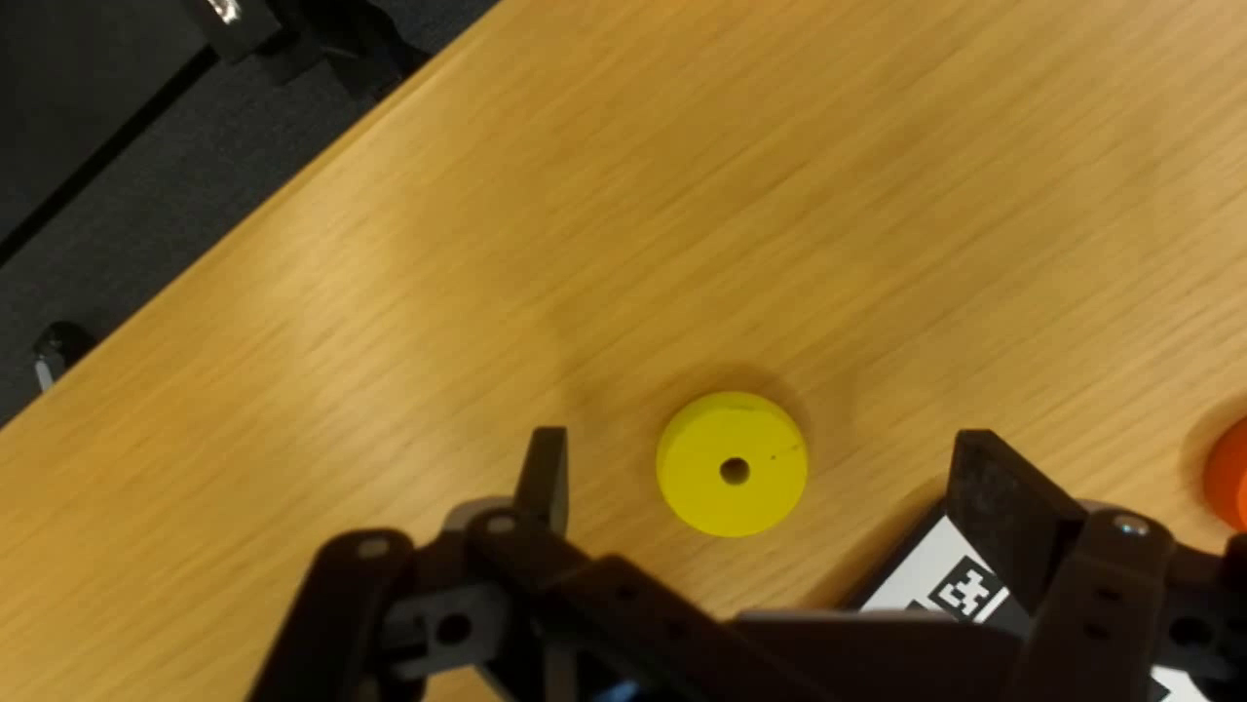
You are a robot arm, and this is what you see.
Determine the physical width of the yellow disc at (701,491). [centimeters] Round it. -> 4
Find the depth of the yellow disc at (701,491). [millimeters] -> 174
